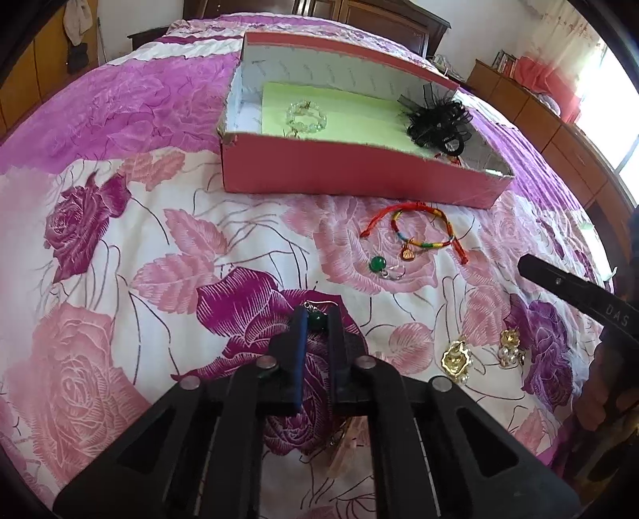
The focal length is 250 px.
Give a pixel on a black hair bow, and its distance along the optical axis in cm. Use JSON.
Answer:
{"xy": [437, 120], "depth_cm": 22.9}

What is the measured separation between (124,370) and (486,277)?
0.24m

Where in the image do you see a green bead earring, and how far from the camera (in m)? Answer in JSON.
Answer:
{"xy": [318, 320], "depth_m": 0.116}

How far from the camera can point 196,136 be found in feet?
0.57

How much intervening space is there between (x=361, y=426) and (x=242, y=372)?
6.7 centimetres

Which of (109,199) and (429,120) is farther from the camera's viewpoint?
(429,120)

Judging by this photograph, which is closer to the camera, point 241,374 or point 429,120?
point 241,374

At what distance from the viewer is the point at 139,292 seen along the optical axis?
0.320 ft

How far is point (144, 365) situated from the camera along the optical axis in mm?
82

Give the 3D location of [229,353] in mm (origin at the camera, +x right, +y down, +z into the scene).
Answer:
(-39, 44, 99)

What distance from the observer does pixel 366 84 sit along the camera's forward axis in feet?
0.78

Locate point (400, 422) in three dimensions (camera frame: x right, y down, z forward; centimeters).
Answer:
(2.3, 4.4, 5.1)

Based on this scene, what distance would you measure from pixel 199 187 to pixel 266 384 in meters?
0.13

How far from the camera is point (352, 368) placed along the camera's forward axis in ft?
0.24

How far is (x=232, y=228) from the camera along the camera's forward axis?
13.7 cm

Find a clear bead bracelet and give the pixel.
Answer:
(306, 117)

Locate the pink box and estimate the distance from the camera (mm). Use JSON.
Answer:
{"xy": [360, 170], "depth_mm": 151}

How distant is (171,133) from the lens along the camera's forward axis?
17.1 cm

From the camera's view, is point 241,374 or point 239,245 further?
point 239,245

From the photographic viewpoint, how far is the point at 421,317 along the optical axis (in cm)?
13.3

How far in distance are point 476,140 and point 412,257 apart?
0.708 feet
